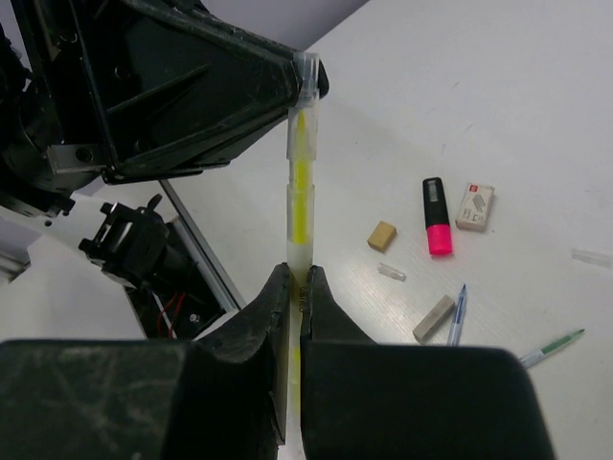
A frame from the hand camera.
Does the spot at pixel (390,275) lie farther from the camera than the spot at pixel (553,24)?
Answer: no
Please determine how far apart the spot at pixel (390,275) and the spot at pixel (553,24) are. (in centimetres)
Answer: 45.6 cm
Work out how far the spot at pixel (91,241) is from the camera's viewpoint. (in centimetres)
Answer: 40.4 cm
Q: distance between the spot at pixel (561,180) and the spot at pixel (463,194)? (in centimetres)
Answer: 10.8 cm
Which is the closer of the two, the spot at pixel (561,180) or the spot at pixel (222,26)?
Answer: the spot at pixel (222,26)
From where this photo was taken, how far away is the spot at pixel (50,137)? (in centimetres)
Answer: 18.8 cm
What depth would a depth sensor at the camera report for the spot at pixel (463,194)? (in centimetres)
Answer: 46.2 cm
